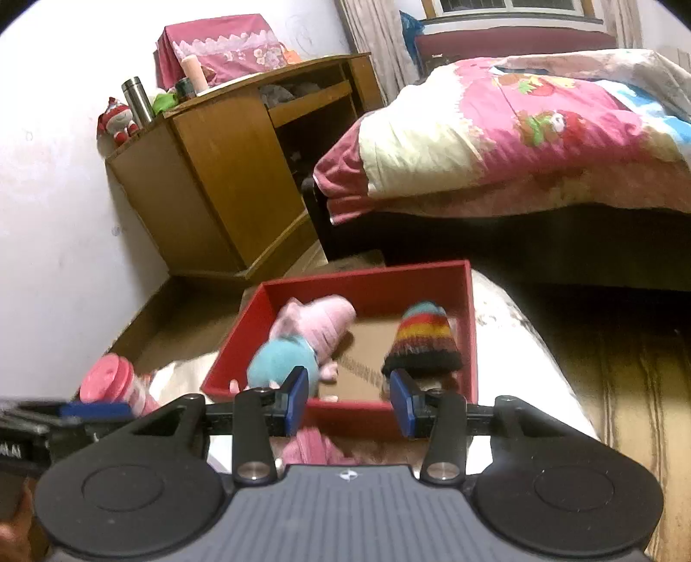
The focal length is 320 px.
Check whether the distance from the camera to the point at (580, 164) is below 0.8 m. yes
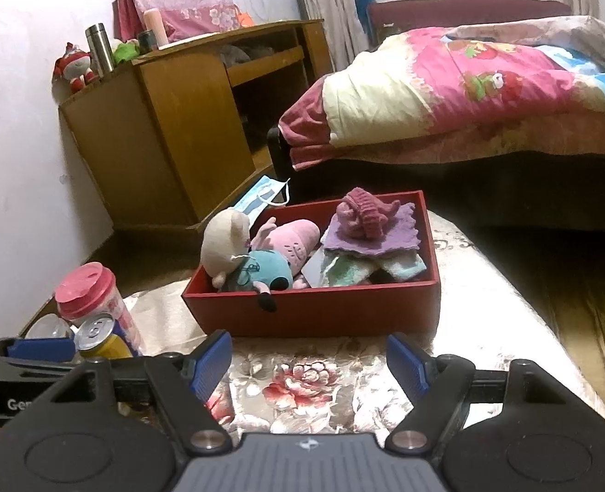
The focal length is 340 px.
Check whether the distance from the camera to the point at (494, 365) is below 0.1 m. no
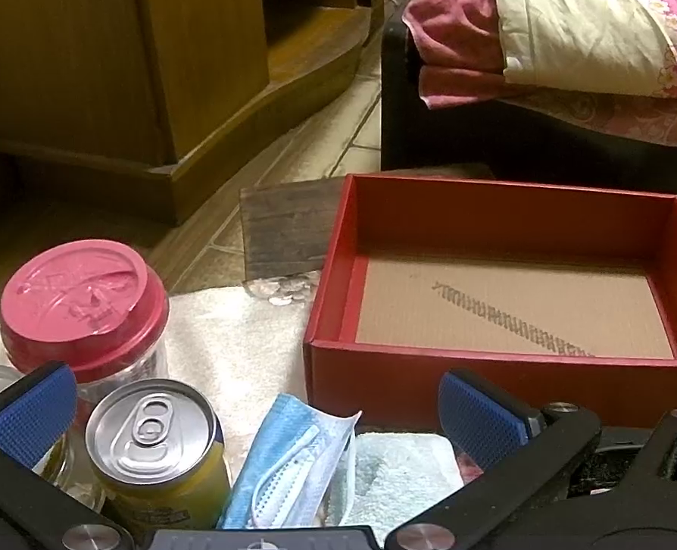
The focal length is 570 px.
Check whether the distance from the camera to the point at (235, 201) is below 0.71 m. no
